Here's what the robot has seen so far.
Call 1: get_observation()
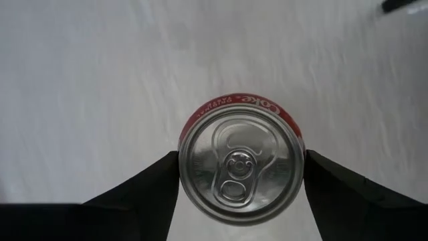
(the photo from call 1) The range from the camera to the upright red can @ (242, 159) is 3.8 inches.
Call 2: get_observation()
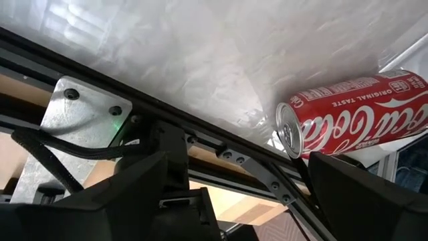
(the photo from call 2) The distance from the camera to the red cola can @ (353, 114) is 7.3 inches.
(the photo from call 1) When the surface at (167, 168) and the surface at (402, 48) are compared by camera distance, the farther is the surface at (402, 48).
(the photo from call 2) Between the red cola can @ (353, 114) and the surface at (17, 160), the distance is 12.1 inches.
